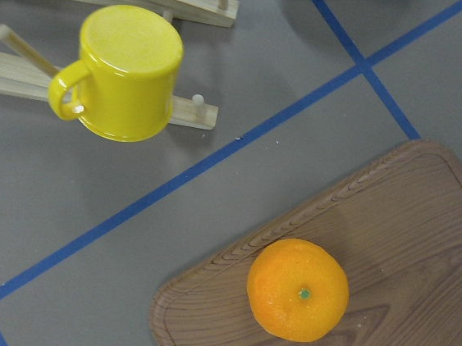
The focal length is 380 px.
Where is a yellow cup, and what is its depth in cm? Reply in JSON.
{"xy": [122, 79], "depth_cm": 21.8}
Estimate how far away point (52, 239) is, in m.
0.31
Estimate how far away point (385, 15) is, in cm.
33.7
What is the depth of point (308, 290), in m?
0.25
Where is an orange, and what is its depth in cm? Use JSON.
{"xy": [297, 284], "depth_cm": 24.6}
